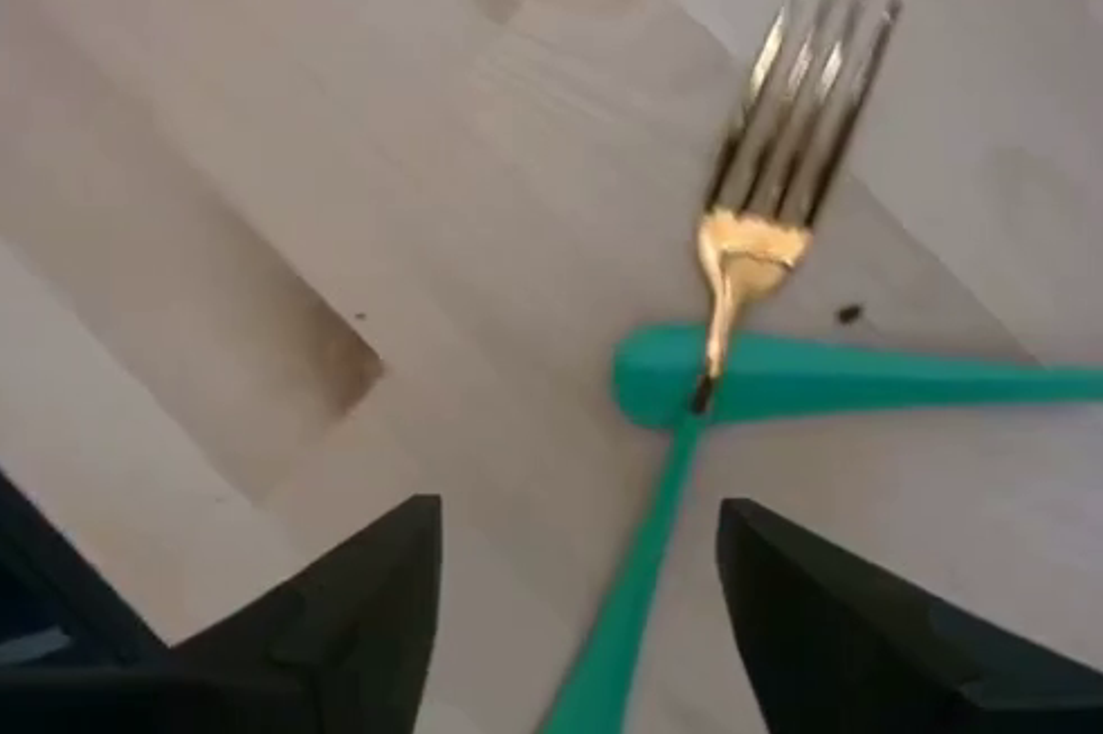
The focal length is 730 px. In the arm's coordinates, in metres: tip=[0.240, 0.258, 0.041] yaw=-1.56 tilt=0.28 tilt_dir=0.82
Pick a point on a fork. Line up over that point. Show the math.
Fork: at (749, 248)
Spot straight below the gripper: (612, 445)
Gap right in the image ≈ 0.025 m
Gap up in the image ≈ 0.042 m
Image right, in the arm's axes = (cos(yaw), sin(yaw)) = (cos(-1.56), sin(-1.56)) = (0.011, -1.000)
Image up, in the arm's axes = (-sin(yaw), cos(yaw)) = (1.000, 0.011)
Move = gap right × image right + gap up × image up = 0.025 × (0.011, -1.000) + 0.042 × (1.000, 0.011) = (0.042, -0.025) m
Target = tip + move = (0.240, 0.258) + (0.042, -0.025) = (0.282, 0.233) m
Distance to move = √(0.042² + (-0.025)²) = 0.049 m
Lined up already (within 0.02 m)? 0.049 ≥ 0.02, so no
